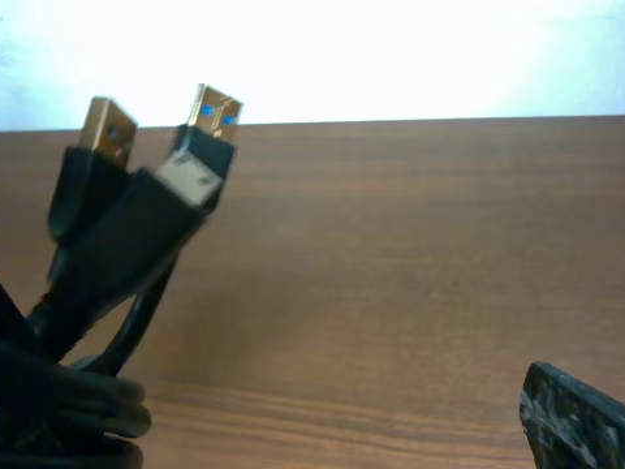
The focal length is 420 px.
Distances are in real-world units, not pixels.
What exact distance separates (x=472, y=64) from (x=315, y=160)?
0.737 ft

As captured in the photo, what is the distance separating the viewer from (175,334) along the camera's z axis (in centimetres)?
41.4

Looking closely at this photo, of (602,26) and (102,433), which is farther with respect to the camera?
(602,26)

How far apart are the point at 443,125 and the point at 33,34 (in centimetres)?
55.3

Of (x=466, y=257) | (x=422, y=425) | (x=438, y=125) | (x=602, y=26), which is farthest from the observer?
(x=438, y=125)

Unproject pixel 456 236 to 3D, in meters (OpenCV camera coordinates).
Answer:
(0.153, 0.002, 0.445)

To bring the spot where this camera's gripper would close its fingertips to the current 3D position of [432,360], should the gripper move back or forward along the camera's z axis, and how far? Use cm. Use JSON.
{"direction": "forward", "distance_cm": 26.9}

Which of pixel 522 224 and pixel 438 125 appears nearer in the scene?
pixel 522 224

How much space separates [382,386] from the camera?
356 mm

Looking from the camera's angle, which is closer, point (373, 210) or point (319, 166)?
point (373, 210)

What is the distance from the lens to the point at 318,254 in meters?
0.454

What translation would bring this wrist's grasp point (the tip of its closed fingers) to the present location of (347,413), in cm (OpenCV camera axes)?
(2.7, 11.2, 25.1)

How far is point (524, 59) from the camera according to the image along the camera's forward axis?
1.624 ft

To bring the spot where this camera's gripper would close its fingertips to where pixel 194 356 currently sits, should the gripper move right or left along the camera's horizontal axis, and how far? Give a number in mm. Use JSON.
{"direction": "left", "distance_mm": 111}

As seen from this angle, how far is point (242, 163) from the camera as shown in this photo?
56.6cm

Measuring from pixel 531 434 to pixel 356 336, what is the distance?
30.2 centimetres

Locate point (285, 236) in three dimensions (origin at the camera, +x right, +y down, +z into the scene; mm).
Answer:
(-30, 2, 476)

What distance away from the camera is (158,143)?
24.27 inches

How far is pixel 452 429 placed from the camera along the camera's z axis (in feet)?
1.075

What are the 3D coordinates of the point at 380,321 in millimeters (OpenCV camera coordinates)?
(64, 81, 395)

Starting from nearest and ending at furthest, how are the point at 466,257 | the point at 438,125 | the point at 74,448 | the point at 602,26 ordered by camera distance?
the point at 74,448 < the point at 466,257 < the point at 602,26 < the point at 438,125

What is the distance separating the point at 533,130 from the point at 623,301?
251 mm

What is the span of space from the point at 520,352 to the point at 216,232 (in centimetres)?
33.5

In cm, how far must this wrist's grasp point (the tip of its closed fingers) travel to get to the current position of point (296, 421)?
27.9

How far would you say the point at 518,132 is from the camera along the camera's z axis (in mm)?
535

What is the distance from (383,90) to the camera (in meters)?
0.552

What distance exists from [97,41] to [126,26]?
53 millimetres
